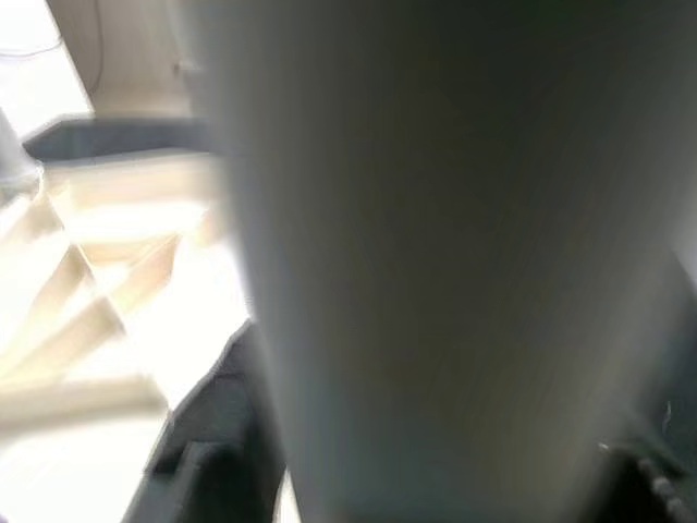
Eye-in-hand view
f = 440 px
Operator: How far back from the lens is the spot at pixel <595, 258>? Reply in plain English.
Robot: The distance from the camera to the spot at pixel <595, 258> is 1.9 inches.
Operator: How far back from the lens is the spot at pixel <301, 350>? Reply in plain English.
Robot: The distance from the camera to the spot at pixel <301, 350> is 2.4 inches.
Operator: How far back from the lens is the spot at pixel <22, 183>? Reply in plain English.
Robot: The distance from the camera to the spot at pixel <22, 183> is 18.3 inches.
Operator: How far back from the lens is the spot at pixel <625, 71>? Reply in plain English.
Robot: The distance from the camera to the spot at pixel <625, 71> is 1.5 inches.
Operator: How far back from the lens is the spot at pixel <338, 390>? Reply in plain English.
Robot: The distance from the camera to the spot at pixel <338, 390> is 2.4 inches.
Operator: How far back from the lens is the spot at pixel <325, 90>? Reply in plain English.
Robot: The distance from the camera to the spot at pixel <325, 90> is 1.6 inches.
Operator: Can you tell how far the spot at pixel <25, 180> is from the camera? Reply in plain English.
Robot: From the lens, the spot at pixel <25, 180> is about 18.3 inches away.
